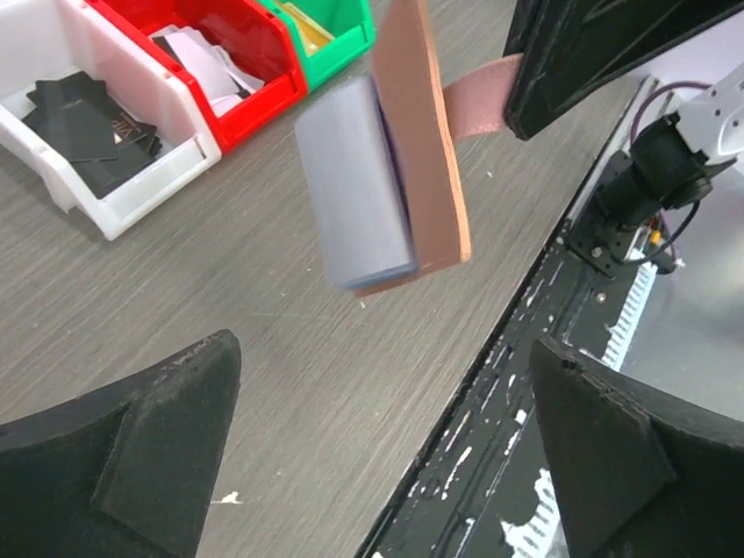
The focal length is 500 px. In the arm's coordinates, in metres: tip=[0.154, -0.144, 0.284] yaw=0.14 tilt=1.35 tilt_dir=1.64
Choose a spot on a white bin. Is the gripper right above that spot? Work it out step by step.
White bin: at (9, 43)
Spot straight below the gripper: (278, 457)
Error right in the picture ≈ -0.247 m
Error up in the picture ≈ 0.291 m
Picture right, in the arm's axes = (cos(yaw), sin(yaw)) = (cos(0.14), sin(0.14)) = (0.990, 0.140)
Picture up, in the arm's axes = (-sin(yaw), cos(yaw)) = (-0.140, 0.990)
Move = error right · picture right + error up · picture up = -0.247 · (0.990, 0.140) + 0.291 · (-0.140, 0.990) = (-0.285, 0.254) m
New position = tip + move = (0.154, -0.144) + (-0.285, 0.254) = (-0.131, 0.110) m
Length of the move = √((-0.285)² + 0.254²) = 0.382 m
Lined up (within 0.02 m)? 0.382 ≥ 0.02, so no
